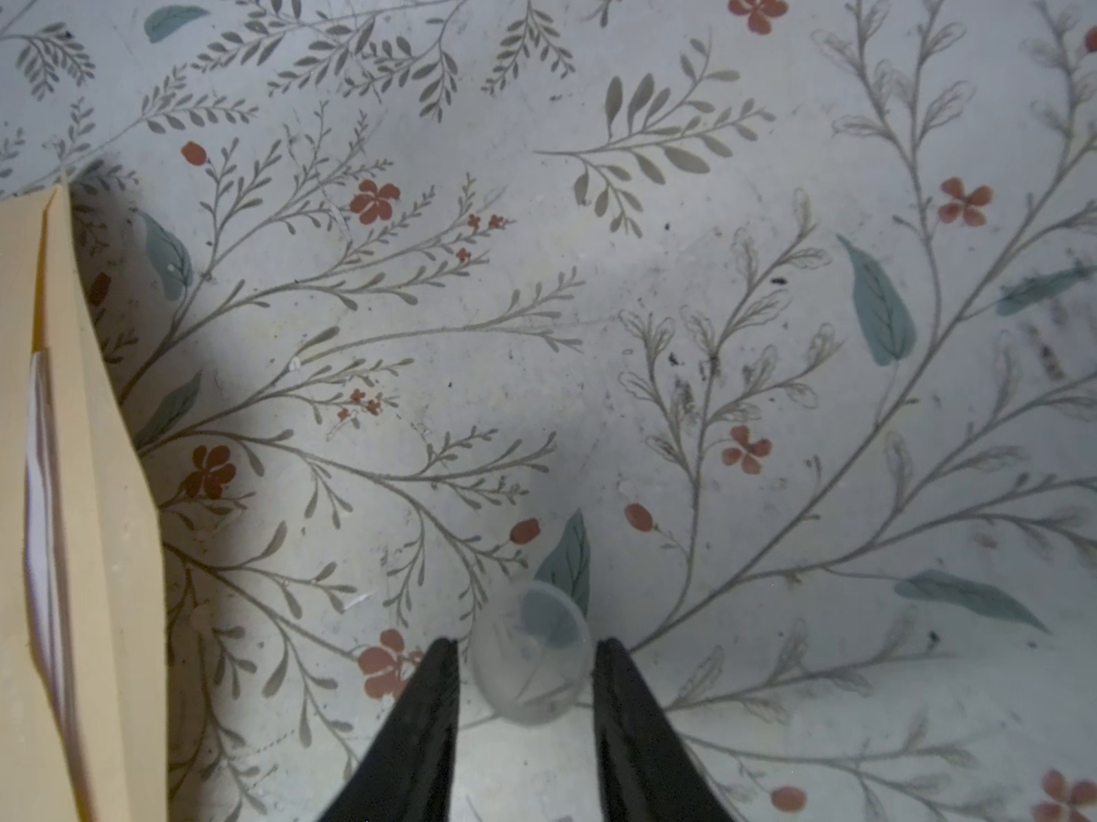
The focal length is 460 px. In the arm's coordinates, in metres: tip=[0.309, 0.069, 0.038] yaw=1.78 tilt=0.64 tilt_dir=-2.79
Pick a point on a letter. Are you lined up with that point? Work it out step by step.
Letter: at (38, 463)
Going straight down, the gripper lands at: (533, 623)
Gap right in the image ~ -0.150 m
Gap up in the image ~ 0.040 m
Image right, in the arm's axes = (cos(yaw), sin(yaw)) = (cos(1.78), sin(1.78)) = (-0.208, 0.978)
Image up, in the arm's axes = (-sin(yaw), cos(yaw)) = (-0.978, -0.208)
Move = gap right * image right + gap up * image up = -0.150 * (-0.208, 0.978) + 0.040 * (-0.978, -0.208) = (-0.008, -0.155) m
Goal = tip + move = (0.309, 0.069) + (-0.008, -0.155) = (0.301, -0.086) m
Distance to move = sqrt((-0.008)**2 + (-0.155)**2) = 0.155 m
Lined up (within 0.02 m)? 0.155 >= 0.02, so no
